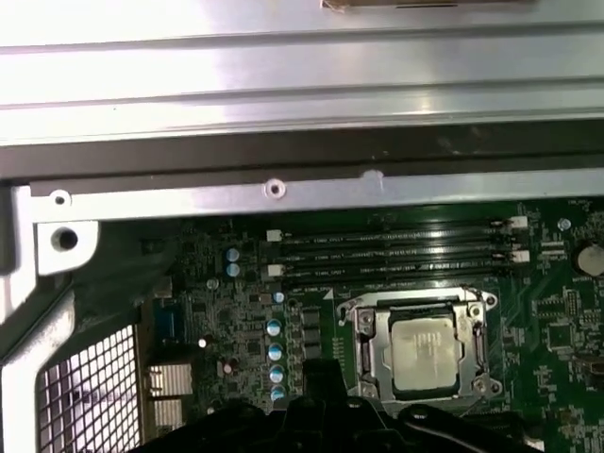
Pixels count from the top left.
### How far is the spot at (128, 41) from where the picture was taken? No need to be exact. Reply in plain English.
The estimated depth of the spot at (128, 41) from the camera is 26 centimetres.

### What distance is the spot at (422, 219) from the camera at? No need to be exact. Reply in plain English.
The distance between the lens and the spot at (422, 219) is 24 centimetres.

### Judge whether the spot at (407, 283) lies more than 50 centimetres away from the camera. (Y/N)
N.

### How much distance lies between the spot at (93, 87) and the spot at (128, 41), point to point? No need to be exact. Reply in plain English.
The direct distance between the spot at (93, 87) and the spot at (128, 41) works out to 4 centimetres.

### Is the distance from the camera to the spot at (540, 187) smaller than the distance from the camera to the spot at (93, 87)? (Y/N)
Y.

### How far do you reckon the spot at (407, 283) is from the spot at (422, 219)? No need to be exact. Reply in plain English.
The direct distance between the spot at (407, 283) and the spot at (422, 219) works out to 4 centimetres.

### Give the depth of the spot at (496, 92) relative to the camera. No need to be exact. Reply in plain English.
Along the camera's viewing axis, the spot at (496, 92) is 26 centimetres out.

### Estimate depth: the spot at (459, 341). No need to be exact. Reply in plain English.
In this image, the depth of the spot at (459, 341) is roughly 23 centimetres.

